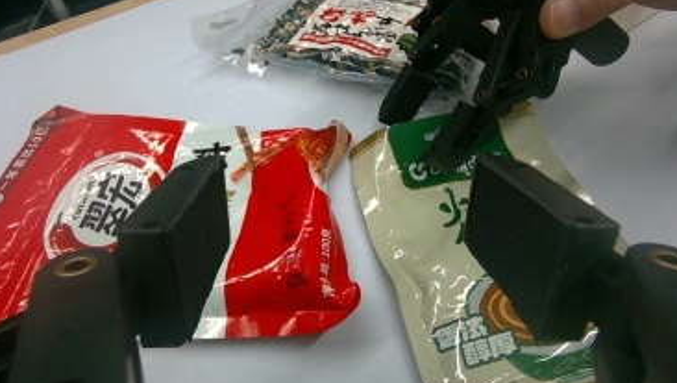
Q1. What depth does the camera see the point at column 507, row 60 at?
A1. The depth is 20.0 cm.

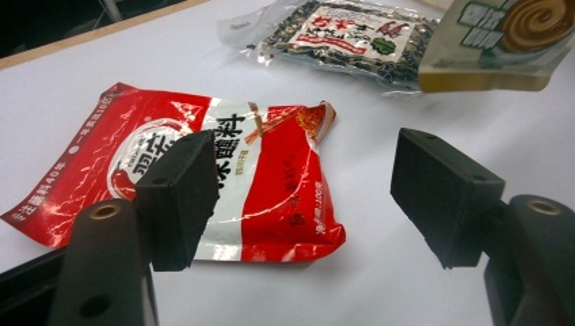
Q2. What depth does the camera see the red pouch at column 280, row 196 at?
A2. The depth is 18.9 cm.

